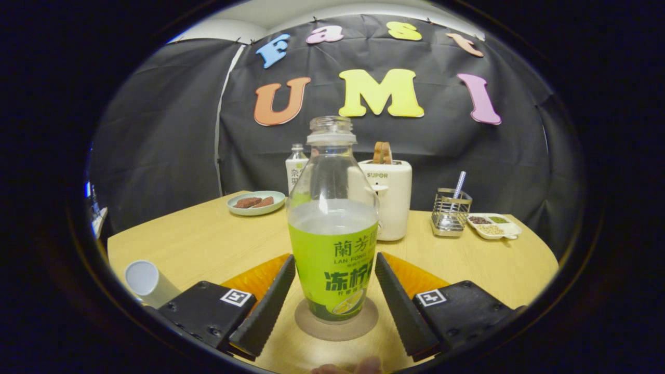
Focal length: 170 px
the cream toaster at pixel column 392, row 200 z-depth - 28.8cm
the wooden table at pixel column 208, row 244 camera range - 26.3cm
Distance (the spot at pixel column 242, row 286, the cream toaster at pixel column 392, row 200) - 26.9cm
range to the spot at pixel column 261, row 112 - 66.3cm
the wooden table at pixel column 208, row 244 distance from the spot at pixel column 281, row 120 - 61.8cm
